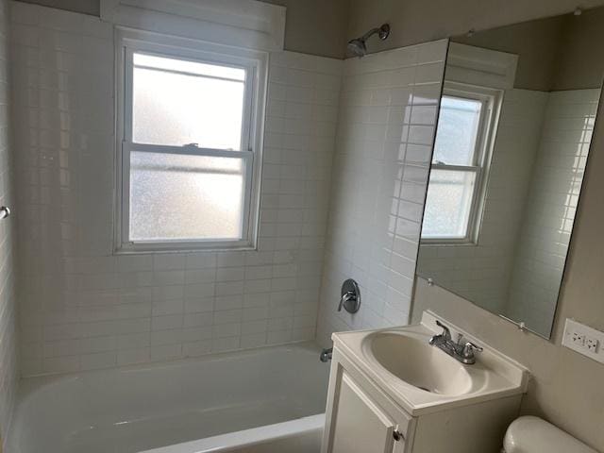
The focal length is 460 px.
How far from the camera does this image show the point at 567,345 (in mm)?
1450

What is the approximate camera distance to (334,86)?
272cm

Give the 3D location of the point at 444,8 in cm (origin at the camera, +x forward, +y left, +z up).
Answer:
(198, -61, 94)

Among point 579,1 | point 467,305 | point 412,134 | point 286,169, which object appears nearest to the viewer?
point 579,1

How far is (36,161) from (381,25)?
1.82 metres

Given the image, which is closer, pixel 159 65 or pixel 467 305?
pixel 467 305

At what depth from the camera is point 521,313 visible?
1605 mm

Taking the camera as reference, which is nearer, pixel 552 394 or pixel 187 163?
pixel 552 394

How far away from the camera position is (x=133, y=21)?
220 cm

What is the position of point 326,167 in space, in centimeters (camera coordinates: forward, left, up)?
(281, -15, 36)

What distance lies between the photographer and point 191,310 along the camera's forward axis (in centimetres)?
267

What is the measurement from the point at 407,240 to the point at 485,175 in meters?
0.51

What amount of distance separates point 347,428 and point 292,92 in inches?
69.8

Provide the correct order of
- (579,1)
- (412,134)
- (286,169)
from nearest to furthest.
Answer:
(579,1)
(412,134)
(286,169)

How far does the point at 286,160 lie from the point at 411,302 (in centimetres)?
109

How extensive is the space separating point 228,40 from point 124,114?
67 centimetres

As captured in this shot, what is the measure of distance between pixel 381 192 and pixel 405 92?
1.67ft

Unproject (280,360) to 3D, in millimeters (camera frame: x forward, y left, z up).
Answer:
(2900, 134, -842)

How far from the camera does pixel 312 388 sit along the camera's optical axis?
111 inches

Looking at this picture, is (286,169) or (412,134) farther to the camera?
(286,169)

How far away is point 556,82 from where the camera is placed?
154cm

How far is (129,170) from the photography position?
2.40 meters

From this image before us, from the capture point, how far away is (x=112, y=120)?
89.0 inches
